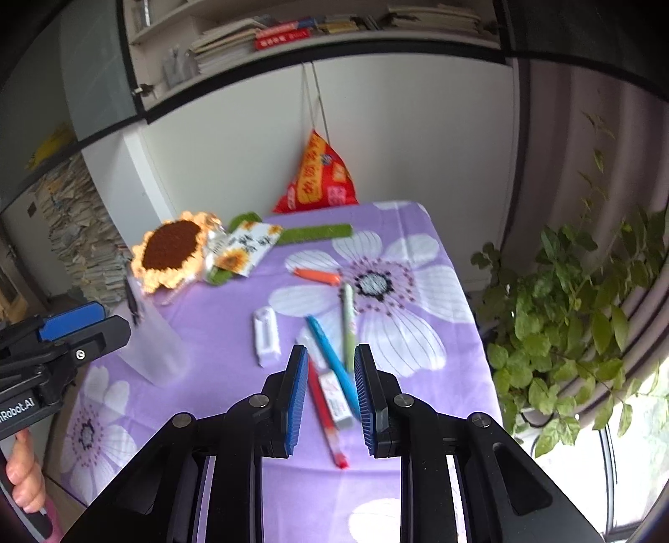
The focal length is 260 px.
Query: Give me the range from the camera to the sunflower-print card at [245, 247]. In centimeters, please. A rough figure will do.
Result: 38 centimeters from the camera.
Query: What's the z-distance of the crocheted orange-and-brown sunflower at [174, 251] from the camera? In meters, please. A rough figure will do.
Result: Roughly 0.37 meters from the viewpoint.
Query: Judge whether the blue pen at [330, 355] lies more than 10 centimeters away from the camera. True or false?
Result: True
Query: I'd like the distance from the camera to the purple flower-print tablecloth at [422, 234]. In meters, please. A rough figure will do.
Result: That's 0.38 meters.
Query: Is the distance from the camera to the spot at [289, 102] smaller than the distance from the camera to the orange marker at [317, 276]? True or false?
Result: False
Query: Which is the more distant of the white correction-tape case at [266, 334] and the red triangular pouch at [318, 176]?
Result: The red triangular pouch, I'd say.
